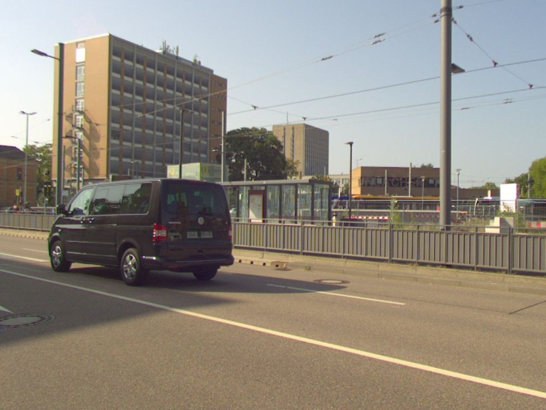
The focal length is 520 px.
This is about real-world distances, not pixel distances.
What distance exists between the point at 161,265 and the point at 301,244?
6.07 meters

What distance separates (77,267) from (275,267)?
5.12 meters

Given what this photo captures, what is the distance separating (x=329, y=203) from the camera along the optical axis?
27107 mm

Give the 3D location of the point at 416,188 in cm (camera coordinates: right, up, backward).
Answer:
(2150, 230, -7589)

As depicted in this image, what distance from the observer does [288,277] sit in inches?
470

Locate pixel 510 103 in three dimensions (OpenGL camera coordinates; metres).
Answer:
(9.57, 3.96, -20.28)

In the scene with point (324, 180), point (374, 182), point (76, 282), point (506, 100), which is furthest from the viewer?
point (374, 182)

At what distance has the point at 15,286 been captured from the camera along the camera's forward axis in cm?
947

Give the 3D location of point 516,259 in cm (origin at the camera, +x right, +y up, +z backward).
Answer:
(497, -108, -1028)

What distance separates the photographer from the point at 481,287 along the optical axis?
1016 cm

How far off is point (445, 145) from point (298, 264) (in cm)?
496

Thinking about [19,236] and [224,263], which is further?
[19,236]

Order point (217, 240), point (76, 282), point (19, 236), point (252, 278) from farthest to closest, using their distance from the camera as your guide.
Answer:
point (19, 236) > point (252, 278) > point (76, 282) > point (217, 240)

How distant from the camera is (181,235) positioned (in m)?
8.62

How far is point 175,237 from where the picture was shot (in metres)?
8.63

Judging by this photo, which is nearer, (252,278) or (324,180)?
(252,278)

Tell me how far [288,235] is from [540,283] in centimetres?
680

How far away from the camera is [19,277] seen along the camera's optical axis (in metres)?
10.5

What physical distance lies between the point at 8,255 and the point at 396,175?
215 ft

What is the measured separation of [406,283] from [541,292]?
2.73 m

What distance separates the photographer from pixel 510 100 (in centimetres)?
2014

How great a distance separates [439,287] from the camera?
10.4m

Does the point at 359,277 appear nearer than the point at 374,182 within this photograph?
Yes
